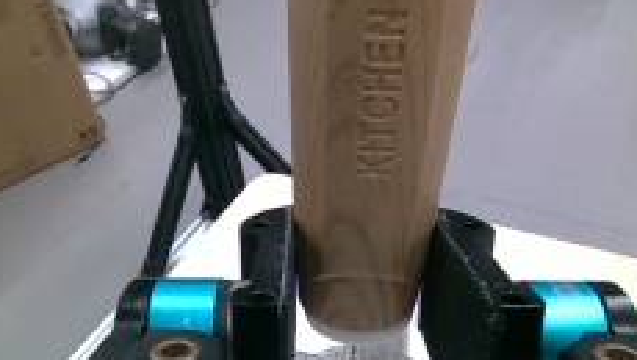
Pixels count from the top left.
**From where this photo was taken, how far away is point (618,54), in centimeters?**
approx. 208.6cm

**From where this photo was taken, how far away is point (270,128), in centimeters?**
approx. 190.7cm

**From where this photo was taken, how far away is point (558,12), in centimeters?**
approx. 237.5cm

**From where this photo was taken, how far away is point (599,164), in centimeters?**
approx. 162.0cm

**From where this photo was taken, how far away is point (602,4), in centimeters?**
approx. 241.3cm

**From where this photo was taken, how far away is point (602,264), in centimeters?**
approx. 49.9cm

